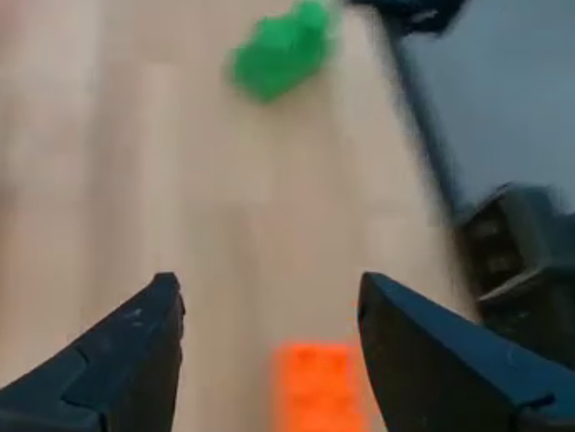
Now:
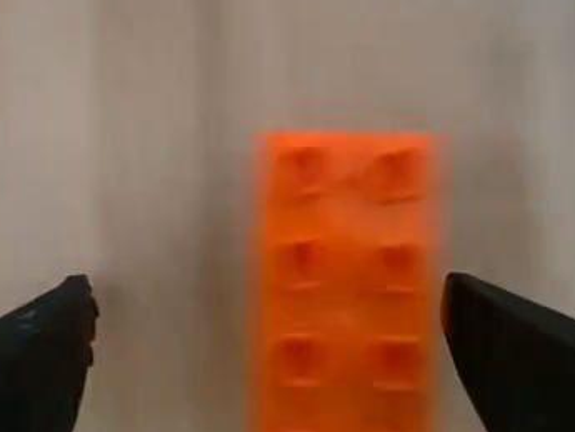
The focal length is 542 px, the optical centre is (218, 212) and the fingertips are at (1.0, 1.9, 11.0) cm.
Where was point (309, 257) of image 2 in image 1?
[309, 402]
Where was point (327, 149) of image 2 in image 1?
[314, 351]
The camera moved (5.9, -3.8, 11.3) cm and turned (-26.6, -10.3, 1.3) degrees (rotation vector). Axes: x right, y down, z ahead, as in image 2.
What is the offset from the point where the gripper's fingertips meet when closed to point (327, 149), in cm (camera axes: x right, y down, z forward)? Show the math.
In image 1: (314, 351)
Lens distortion: small
Corrected for the turn = (314, 351) rotated by (26.6, 10.3, -1.3) degrees = (420, 91)
Parallax in x = 420 - 327 = 93 px
Pixels from centre = 420 - 218 = 202 px
Depth = (focal length · move right - pixels from centre · move ahead) / parallax = (542 · 5.9 - 202 · 11.3) / 93 = (3197.8 - 2282.6) / 93 = 915.2 / 93 = 9.8 cm
Right of the camera = (x - centre x) · depth / focal length = (327 - 218) · 9.8 / 542 = 2.0 cm
Down from the camera = (y - centre y) · depth / focal length = (149 - 212) · 9.8 / 542 = -1.1 cm
Offset = (right, down, depth) - fingertips = (2.0, -1.1, 9.8) - (1.0, 1.9, 11.0) = (1.0, -3.0, -1.2) cm
If I closed now, would that point be between the fingertips? no
